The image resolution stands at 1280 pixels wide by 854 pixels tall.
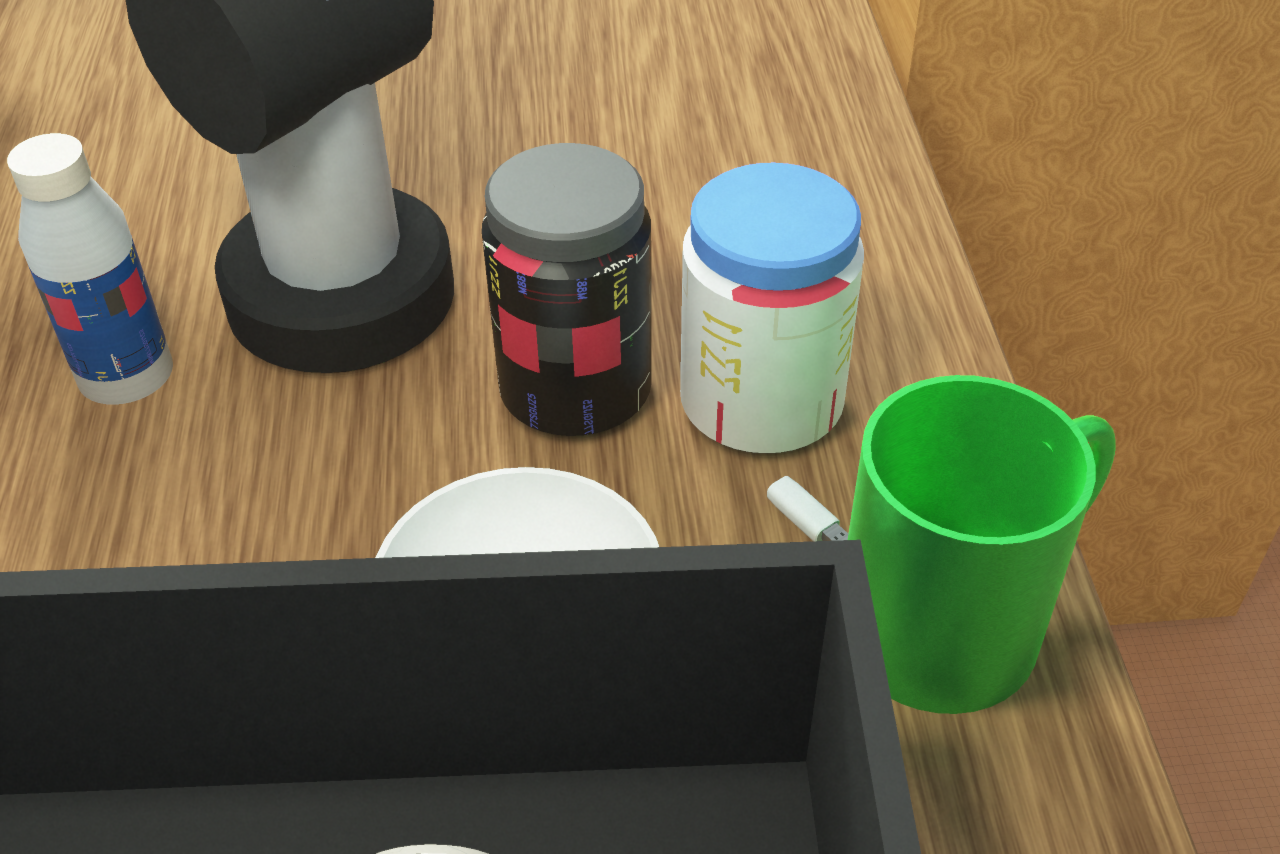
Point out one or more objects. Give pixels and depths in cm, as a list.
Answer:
- bottle [88, 273]: 61.4 cm

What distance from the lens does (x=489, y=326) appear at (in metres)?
0.70

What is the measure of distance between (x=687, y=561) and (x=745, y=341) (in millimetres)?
164

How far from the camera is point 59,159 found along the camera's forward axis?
0.59 m

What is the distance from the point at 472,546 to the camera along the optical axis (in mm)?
595

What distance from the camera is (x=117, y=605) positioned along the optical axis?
0.45m

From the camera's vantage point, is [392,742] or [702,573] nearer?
[702,573]

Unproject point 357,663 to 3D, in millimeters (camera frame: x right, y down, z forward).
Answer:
(-94, 78, 474)

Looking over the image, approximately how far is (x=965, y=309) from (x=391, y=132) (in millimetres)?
342

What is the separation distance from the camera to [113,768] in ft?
1.69

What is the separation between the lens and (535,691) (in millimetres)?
490

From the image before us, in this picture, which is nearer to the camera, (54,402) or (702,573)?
(702,573)

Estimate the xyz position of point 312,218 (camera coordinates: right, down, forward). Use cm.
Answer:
(-14.7, -9.3, 64.1)

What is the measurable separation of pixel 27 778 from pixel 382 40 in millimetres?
320

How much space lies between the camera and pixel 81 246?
1.988ft

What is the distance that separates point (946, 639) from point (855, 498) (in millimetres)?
60

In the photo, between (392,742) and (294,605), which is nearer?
(294,605)

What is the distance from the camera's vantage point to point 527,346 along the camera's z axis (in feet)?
2.00
